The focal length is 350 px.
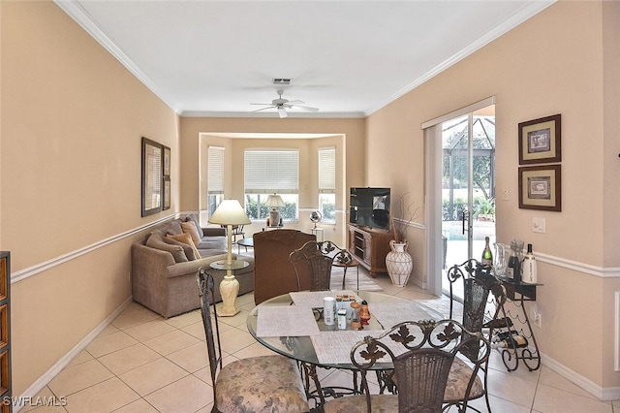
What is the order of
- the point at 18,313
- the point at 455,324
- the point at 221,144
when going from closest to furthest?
the point at 455,324 → the point at 18,313 → the point at 221,144

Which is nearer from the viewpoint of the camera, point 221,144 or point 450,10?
point 450,10

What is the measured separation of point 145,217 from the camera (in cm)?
489

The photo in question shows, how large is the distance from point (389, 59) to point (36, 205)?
375 cm

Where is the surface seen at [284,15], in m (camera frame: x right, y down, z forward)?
(-0.23, -1.68, 3.10)

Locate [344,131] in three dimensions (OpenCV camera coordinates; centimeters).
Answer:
(71, -156, 729)

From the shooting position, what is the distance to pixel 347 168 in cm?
736

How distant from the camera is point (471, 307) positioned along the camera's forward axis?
229cm

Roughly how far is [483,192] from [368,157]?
3.39m

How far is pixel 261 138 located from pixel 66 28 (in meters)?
5.30

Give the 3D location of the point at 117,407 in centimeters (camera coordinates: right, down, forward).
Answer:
(-126, 132, 231)

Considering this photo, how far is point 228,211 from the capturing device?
3799mm

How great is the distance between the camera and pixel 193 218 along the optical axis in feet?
21.3

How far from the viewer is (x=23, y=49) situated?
2.34m

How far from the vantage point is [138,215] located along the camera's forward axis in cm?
456

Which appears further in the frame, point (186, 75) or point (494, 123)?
point (186, 75)

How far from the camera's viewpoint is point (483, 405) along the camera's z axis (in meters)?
2.36

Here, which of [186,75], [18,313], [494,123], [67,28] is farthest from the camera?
[186,75]

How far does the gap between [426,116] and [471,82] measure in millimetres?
988

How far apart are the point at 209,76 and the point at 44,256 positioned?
10.2 feet

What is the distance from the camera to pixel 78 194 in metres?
3.04

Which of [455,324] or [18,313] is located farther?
[18,313]

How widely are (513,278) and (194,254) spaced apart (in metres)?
3.37
